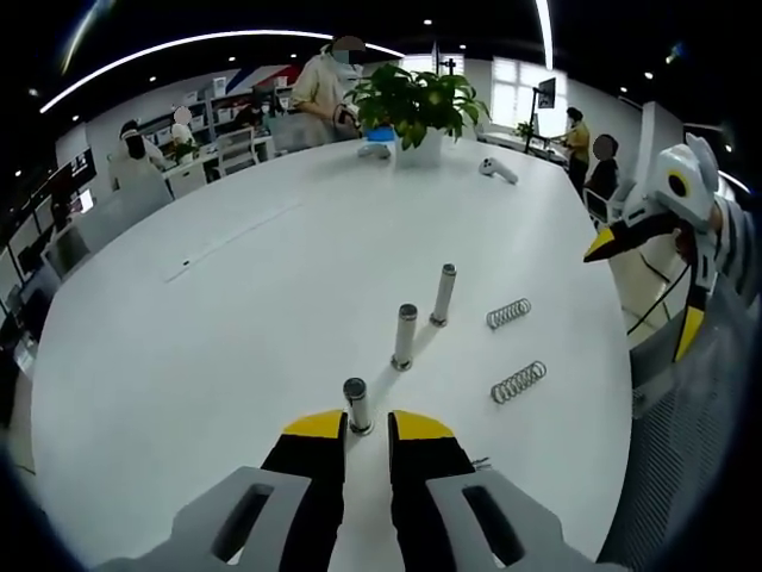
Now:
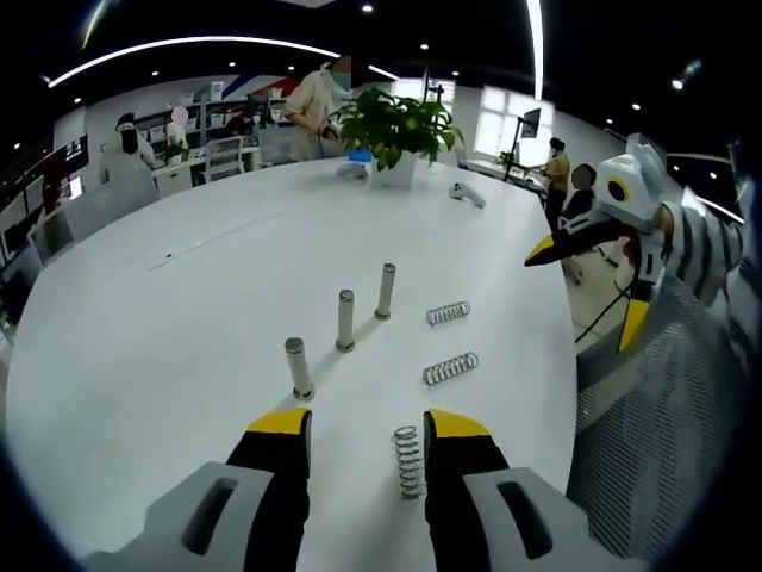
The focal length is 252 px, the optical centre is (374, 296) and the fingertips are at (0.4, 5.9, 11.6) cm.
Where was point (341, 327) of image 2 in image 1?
[399, 344]
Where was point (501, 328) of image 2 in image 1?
[561, 327]
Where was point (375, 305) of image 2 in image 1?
[430, 310]
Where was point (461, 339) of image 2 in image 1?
[523, 343]
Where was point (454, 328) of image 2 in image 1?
[515, 330]
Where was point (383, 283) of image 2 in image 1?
[442, 287]
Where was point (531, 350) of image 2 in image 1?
[591, 352]
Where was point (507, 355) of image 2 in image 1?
[570, 360]
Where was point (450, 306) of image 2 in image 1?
[510, 306]
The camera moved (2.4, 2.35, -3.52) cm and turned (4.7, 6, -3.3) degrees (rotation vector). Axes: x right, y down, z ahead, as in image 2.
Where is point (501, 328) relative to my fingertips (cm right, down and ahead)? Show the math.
Match in image 1: (561, 327)
Lens distortion: too large to triangulate
Estimated depth ≈ 26.1 cm
Right of the camera ≈ 14.6 cm
Down from the camera ≈ 3.6 cm
Offset = (right, down, depth) - fingertips = (14.6, 3.6, 26.1) - (0.4, 5.9, 11.6) = (14.2, -2.3, 14.5) cm
Would closing now pinch that exact spot? no
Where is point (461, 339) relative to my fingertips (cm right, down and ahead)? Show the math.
Match in image 1: (523, 343)
Lens distortion: too large to triangulate
Estimated depth ≈ 24.3 cm
Right of the camera ≈ 8.8 cm
Down from the camera ≈ 4.3 cm
Offset = (right, down, depth) - fingertips = (8.8, 4.3, 24.3) - (0.4, 5.9, 11.6) = (8.4, -1.6, 12.7) cm
Would closing now pinch that exact spot? no
